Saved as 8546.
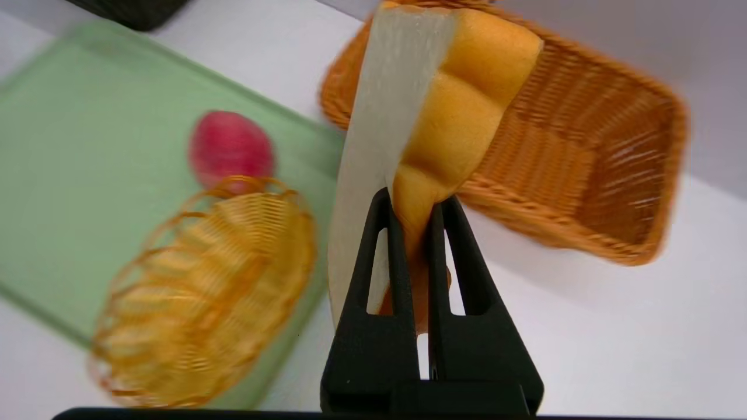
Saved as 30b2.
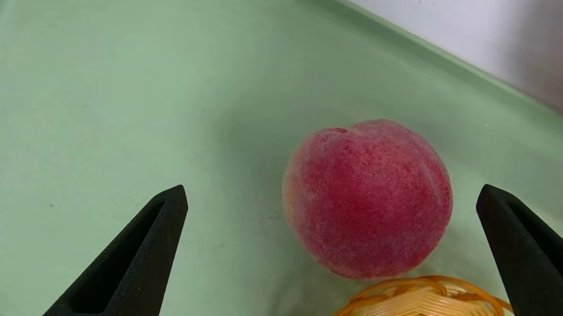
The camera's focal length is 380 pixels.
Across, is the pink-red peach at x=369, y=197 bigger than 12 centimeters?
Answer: No
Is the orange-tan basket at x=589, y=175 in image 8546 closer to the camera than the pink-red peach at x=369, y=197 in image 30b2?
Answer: No
